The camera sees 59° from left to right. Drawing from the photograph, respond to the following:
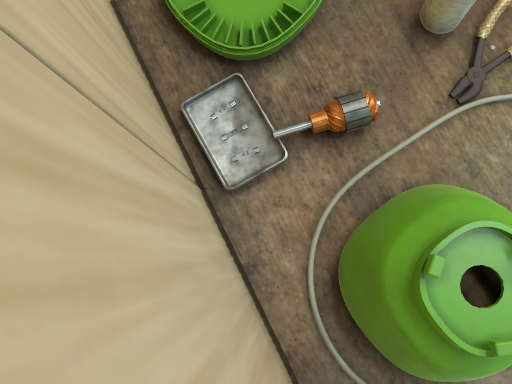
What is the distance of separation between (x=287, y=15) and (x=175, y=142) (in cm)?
18.6

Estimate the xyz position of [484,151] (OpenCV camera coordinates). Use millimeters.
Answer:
(235, -42, 468)

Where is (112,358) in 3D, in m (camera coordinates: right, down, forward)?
(-0.036, 0.042, 0.115)

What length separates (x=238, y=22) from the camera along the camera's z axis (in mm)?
501

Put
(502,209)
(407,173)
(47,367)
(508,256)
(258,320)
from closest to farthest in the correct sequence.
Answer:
(47,367) < (508,256) < (502,209) < (258,320) < (407,173)

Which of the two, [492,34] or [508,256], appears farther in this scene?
[492,34]

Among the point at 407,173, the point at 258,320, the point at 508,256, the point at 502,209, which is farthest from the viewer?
the point at 407,173

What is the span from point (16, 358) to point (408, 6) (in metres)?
0.52

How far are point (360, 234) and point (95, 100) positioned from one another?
11.07 inches

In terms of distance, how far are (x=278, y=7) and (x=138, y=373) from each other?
45.6cm

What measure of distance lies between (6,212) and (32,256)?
1.1cm

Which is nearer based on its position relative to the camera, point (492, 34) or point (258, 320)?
point (258, 320)

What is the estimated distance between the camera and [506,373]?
43.7 cm

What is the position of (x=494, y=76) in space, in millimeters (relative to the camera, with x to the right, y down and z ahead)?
(251, -121, 478)

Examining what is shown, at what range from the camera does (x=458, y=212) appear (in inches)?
14.11

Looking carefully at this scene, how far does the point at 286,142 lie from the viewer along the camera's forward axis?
48.3 cm

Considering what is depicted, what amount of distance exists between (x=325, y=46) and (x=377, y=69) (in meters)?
0.06

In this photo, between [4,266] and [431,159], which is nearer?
[4,266]

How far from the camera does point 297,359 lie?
0.45 m

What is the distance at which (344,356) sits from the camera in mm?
449

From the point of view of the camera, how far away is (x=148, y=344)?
14.2cm

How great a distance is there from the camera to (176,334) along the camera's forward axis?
0.17 meters

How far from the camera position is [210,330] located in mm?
230
